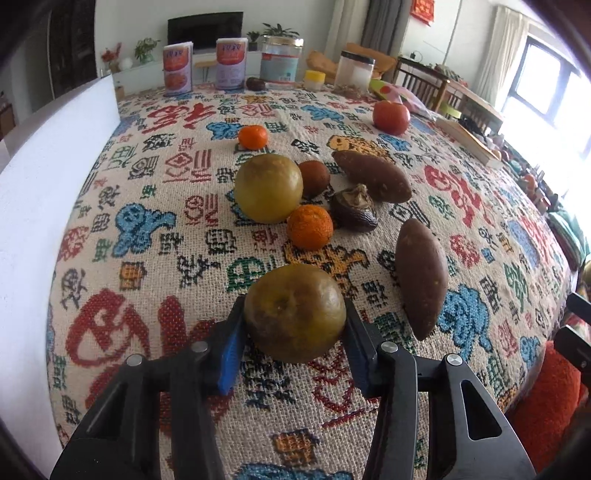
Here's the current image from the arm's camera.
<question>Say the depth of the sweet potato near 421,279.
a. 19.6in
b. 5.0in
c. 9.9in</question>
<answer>b</answer>
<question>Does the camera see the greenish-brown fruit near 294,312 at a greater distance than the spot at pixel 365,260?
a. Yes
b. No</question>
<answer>b</answer>
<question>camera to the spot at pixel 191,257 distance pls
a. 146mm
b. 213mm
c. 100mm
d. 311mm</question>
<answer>a</answer>
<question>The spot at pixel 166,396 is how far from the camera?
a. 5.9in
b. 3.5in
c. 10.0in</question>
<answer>b</answer>
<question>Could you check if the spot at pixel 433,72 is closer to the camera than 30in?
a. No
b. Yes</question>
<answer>a</answer>
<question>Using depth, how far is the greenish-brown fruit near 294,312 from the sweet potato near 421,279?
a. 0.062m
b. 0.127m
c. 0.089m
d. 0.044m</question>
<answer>c</answer>
